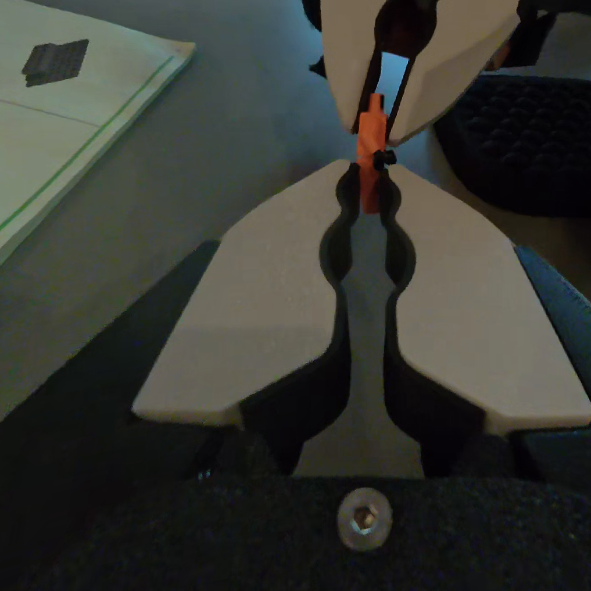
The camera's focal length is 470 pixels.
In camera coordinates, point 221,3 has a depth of three hundred forty-nine millimetres.
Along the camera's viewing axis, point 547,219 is two hundred fifty-eight millimetres out.
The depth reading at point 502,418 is sixty-four millimetres.
